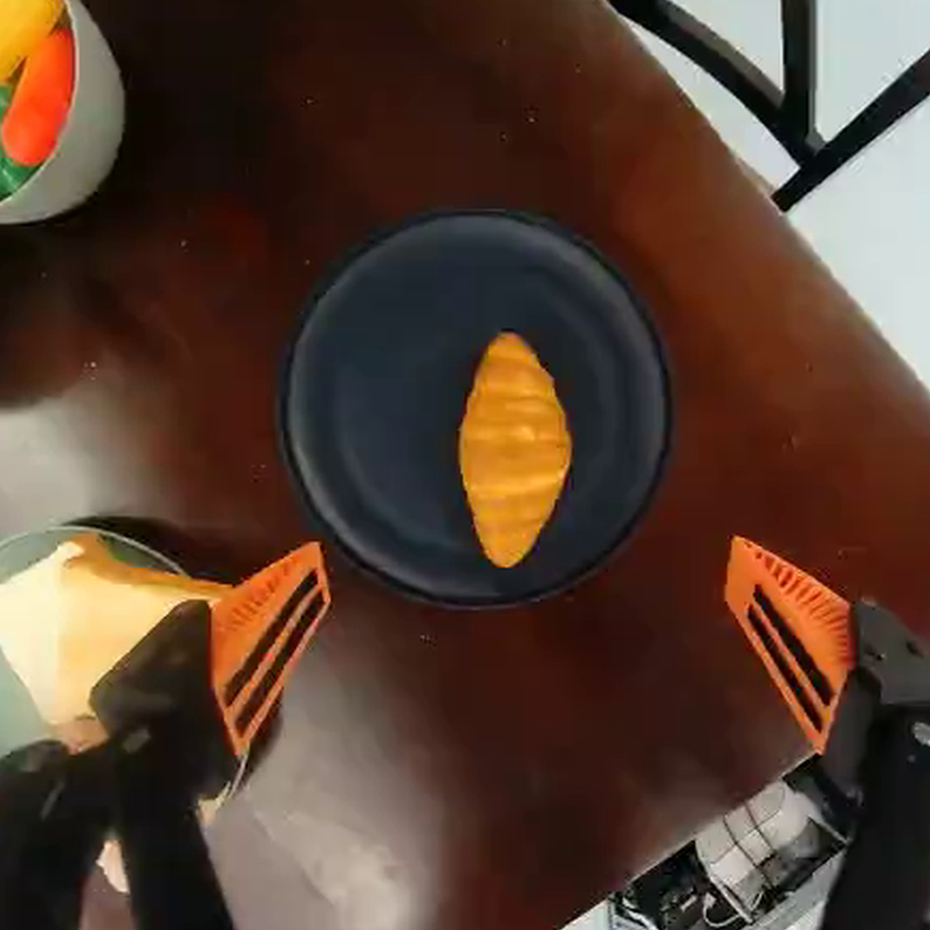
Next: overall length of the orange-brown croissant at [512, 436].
~14.4cm

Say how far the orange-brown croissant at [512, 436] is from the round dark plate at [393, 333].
~11.5cm

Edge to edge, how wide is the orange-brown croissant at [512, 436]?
~6.8cm

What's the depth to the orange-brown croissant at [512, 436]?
~29.9cm

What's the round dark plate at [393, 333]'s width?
~25.5cm

